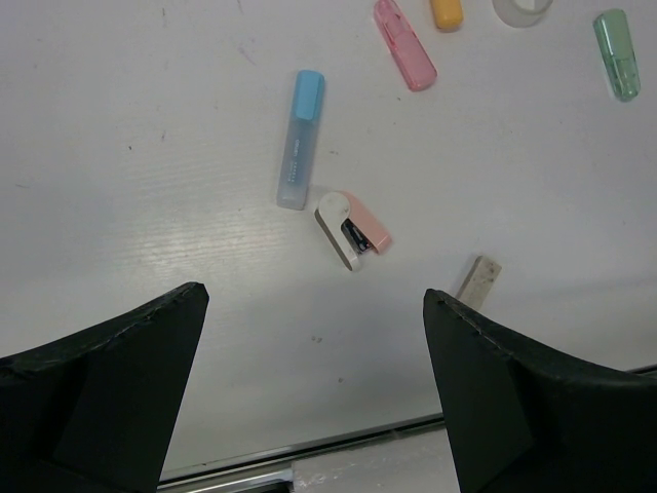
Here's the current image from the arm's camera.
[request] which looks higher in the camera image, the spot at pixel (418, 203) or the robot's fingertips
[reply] In the camera image, the spot at pixel (418, 203) appears higher than the robot's fingertips.
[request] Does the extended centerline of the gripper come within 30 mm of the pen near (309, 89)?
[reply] nope
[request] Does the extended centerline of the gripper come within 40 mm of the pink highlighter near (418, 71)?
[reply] nope
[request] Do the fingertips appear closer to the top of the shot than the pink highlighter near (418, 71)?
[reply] Nope.
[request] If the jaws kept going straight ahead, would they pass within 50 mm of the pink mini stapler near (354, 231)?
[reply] nope
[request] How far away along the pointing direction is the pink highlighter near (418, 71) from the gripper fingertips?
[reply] Only counting the approach direction, the pink highlighter near (418, 71) is forward of the fingertip plane by 261 mm.
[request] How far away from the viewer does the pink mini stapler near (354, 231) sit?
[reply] The pink mini stapler near (354, 231) lies at roughly 327 mm from the camera.
